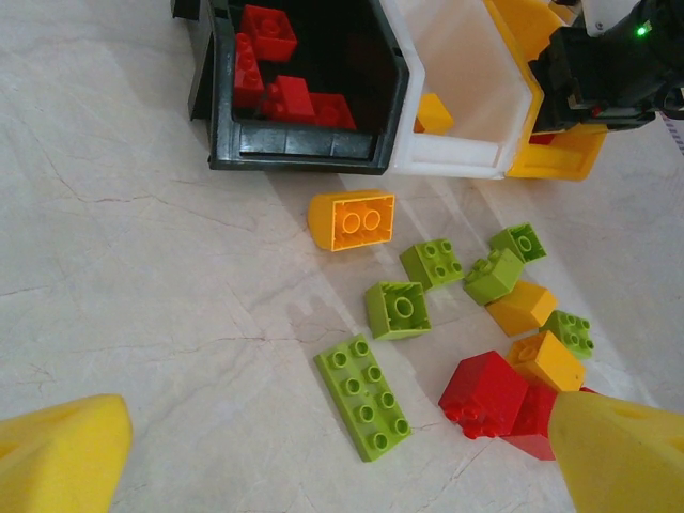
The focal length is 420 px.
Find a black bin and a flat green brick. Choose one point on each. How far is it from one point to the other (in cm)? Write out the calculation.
Black bin: pixel (299, 144), depth ≈ 24.3 cm
Flat green brick: pixel (364, 394), depth ≈ 23.3 cm
Gap in the image plane ≈ 14.6 cm
Depth gap = 24.3 - 23.3 = 1.0 cm
Distance = sqrt(gap in the image plane^2 + depth gap^2) = sqrt(14.6^2 + 1.0^2) = 14.6 cm
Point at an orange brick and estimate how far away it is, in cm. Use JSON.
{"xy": [353, 219], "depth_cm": 26.3}
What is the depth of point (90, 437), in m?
0.079
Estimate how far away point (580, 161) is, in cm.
37.2
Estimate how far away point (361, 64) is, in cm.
27.6
